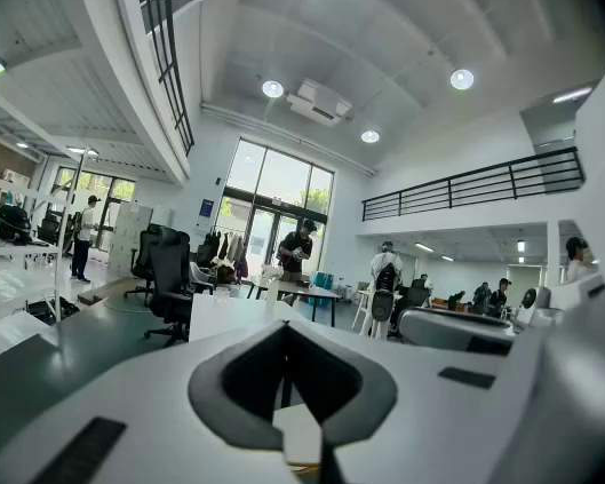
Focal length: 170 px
is there a white table here
True or false? true
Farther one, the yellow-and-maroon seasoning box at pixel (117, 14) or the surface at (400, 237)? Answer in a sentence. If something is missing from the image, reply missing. missing
